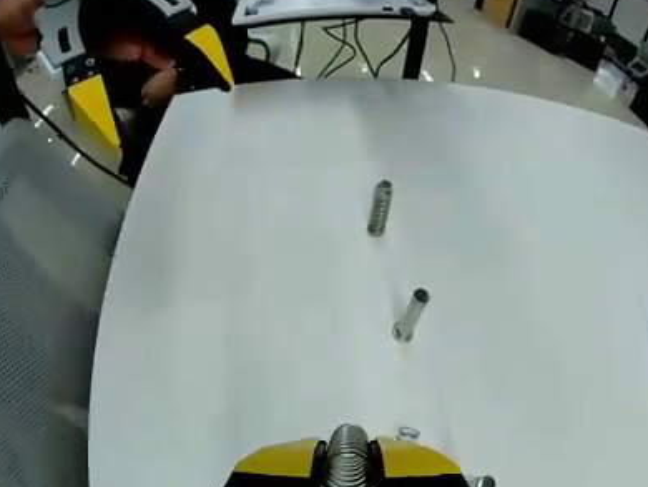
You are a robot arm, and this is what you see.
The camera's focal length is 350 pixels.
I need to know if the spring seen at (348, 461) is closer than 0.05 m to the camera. no
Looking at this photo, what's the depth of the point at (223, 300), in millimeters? 278 mm
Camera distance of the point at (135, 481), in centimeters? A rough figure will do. 18 cm
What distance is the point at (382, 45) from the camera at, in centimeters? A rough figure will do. 264 cm
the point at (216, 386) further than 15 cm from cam yes
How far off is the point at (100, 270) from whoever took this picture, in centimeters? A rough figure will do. 31 cm
